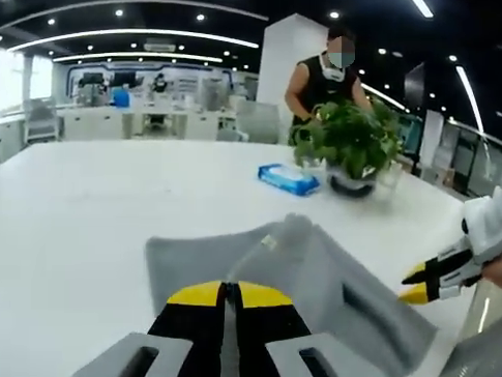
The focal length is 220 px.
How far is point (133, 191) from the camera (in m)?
0.481
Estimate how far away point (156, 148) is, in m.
0.861
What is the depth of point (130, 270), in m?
0.263
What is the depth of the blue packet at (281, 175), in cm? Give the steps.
Real size ≈ 17.8 cm
Endpoints: (260, 167), (315, 189)
Size in the image = √((315 - 260)² + (189 - 167)²) = 59 px
Distance = focal length · real size / size in the image = 220 · 17.8 / 59 = 66.4 cm
